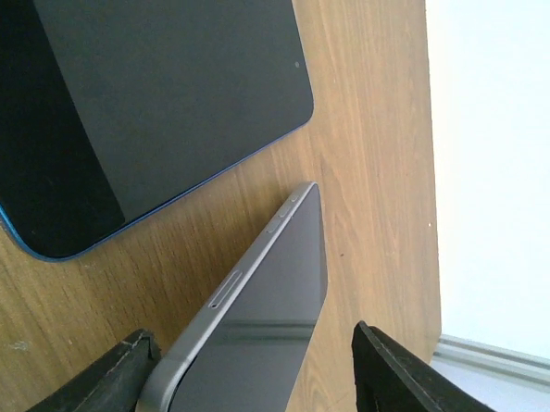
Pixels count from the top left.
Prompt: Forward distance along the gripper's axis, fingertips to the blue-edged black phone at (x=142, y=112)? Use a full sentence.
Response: Looking down the gripper's axis, the fingertips are behind the blue-edged black phone at (x=142, y=112) by 4.5 centimeters.

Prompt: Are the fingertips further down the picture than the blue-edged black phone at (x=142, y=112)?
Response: Yes.

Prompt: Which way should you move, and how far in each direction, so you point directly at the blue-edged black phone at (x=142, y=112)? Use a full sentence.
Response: In the wrist camera view, aligning the jaws with the blue-edged black phone at (x=142, y=112) takes a move of 3.6 centimeters left and 5.3 centimeters up.

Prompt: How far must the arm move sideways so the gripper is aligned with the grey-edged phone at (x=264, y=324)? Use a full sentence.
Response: The lateral shift required before the jaws line up with the grey-edged phone at (x=264, y=324) is 0.3 centimeters right.

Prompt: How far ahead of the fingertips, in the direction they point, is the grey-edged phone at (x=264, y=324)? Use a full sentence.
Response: The gripper's remaining advance to be level with the grey-edged phone at (x=264, y=324) is 2.8 centimeters.

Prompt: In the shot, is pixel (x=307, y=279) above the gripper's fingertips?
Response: Yes.

